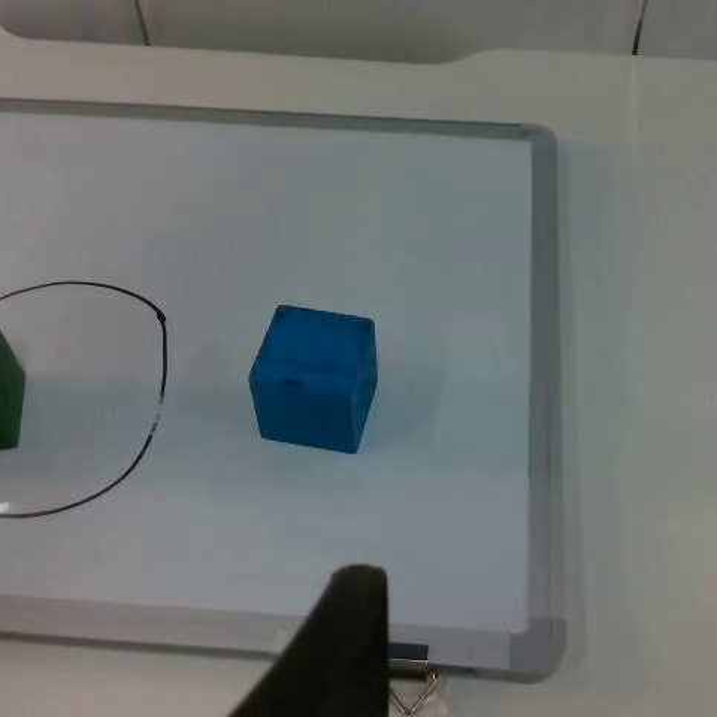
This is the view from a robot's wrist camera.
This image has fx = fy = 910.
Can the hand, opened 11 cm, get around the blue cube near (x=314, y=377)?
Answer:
Yes
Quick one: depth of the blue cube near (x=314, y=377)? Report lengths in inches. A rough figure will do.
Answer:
17 in
